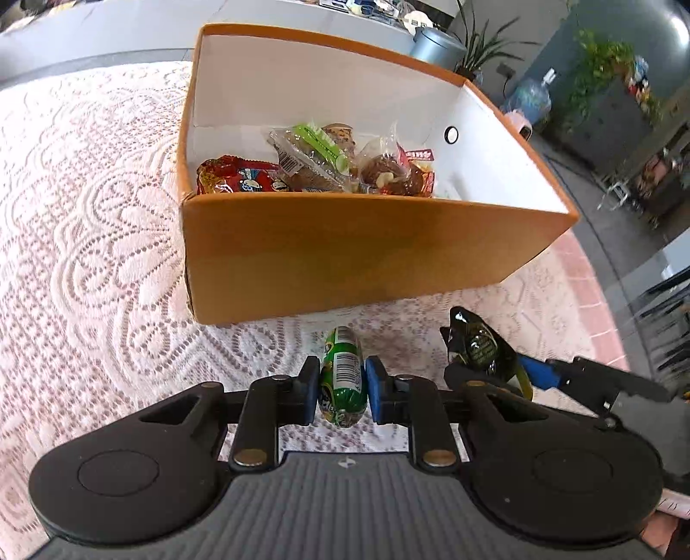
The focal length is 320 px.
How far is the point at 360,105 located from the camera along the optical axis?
0.984 ft

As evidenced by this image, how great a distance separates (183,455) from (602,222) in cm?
266.0

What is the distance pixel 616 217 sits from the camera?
211.9 cm

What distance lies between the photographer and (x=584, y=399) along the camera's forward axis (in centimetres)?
15.8

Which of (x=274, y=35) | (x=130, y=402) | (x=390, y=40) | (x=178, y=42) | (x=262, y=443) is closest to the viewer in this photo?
(x=262, y=443)

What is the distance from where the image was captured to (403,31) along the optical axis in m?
1.190

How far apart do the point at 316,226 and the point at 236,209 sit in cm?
3.5

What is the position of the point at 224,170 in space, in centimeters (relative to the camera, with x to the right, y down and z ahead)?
(-8.8, -8.5, 21.2)

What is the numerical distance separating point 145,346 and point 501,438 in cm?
18.9

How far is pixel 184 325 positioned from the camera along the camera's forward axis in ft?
0.598

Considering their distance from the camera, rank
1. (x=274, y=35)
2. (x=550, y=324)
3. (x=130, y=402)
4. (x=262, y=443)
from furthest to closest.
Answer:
(x=550, y=324)
(x=274, y=35)
(x=130, y=402)
(x=262, y=443)

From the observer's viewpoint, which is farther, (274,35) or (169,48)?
(169,48)

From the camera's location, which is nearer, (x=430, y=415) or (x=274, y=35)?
(x=430, y=415)

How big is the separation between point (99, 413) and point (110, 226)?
0.134m

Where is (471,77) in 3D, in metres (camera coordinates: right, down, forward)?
(0.749, -1.259, 1.521)

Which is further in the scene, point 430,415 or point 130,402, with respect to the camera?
point 130,402

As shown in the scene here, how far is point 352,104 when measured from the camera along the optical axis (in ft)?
0.967

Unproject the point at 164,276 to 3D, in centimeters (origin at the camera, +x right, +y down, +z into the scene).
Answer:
(-12.1, -0.8, 19.1)

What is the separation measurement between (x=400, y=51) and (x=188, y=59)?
102.6 centimetres

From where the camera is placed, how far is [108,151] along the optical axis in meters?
0.217

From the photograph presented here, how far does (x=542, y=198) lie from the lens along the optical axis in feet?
0.810

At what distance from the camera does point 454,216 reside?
0.153 meters

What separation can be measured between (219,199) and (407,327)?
178 mm
